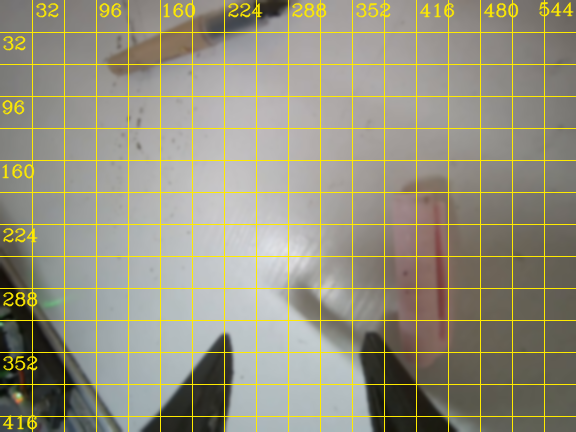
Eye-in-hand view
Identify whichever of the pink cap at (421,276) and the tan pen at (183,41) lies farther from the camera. The tan pen is further.
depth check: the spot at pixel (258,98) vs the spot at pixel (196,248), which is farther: The spot at pixel (196,248) sits farther back.
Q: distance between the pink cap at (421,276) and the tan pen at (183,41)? About 0.147 m.
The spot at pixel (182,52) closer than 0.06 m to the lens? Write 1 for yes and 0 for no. 0
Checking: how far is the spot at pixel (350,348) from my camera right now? Approximately 0.107 m.
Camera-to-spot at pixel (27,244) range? Its depth is about 0.265 m.
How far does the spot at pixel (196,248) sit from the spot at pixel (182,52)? Best guess: 0.098 m.
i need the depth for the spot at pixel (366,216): Its depth is about 0.095 m.
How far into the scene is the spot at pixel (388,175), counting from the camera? Maybe 0.089 m.
